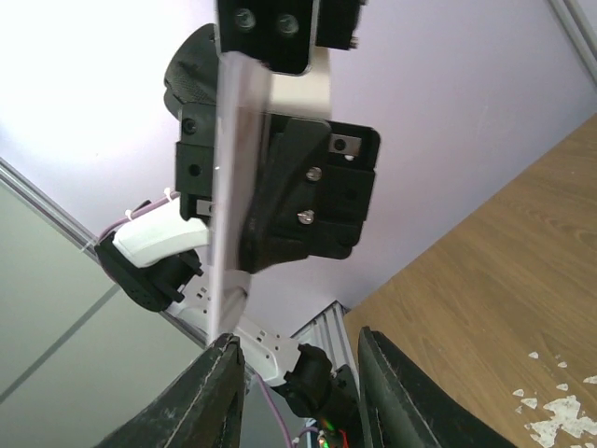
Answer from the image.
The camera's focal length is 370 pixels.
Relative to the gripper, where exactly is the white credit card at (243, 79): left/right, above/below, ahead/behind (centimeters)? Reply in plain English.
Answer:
To touch the white credit card at (243, 79), the robot must shift its gripper 1.3 cm to the left, 6.5 cm up and 1.8 cm forward.
